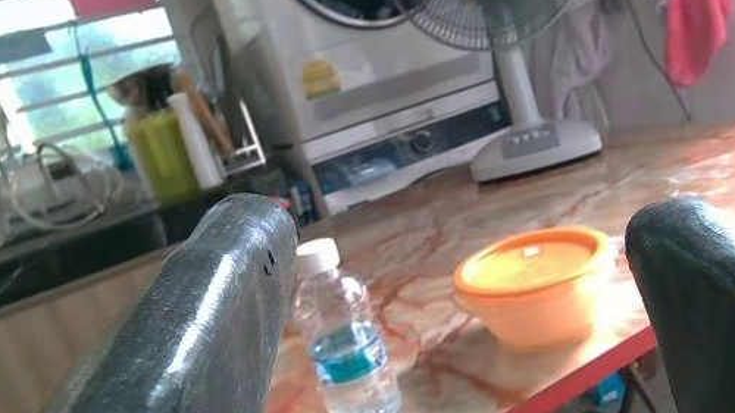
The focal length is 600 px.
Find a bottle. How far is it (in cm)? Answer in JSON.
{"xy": [347, 343], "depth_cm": 41.4}
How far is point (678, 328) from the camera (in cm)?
8.7
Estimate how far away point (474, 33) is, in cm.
104.5
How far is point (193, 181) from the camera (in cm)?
146.1
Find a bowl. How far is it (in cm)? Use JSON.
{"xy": [534, 287], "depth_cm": 42.8}
